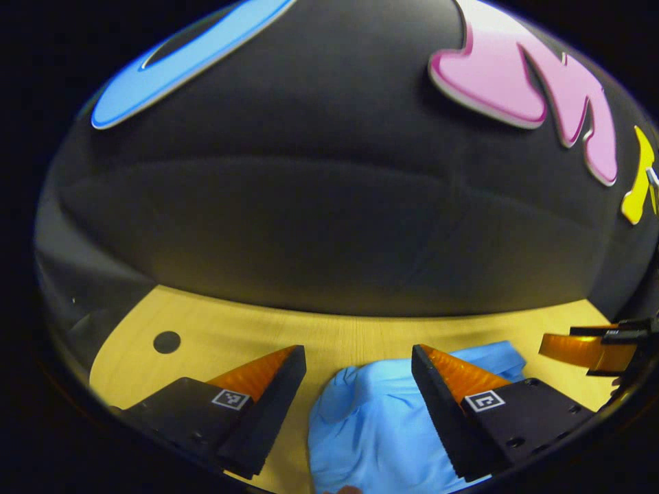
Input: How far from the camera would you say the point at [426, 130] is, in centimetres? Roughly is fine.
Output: 12
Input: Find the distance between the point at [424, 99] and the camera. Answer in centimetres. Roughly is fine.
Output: 10
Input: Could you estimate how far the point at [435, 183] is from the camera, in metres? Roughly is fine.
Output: 0.14
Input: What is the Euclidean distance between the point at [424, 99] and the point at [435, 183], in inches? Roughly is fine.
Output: 3
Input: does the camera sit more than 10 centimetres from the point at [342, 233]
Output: yes
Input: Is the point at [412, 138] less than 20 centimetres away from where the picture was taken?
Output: yes
